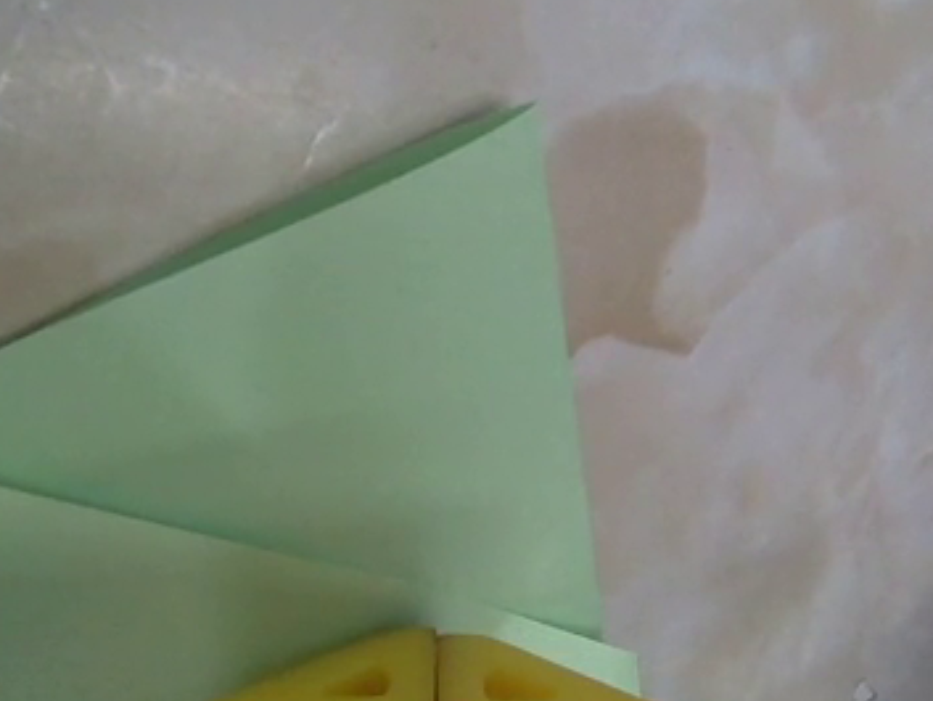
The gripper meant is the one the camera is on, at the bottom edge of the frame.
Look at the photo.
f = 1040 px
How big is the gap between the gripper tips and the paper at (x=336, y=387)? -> It's 3.1 centimeters.
